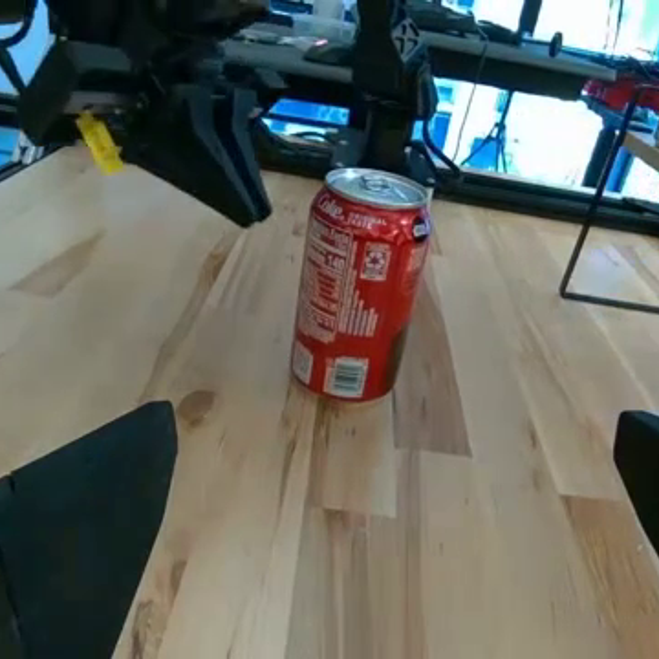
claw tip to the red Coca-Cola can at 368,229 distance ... 197 millimeters
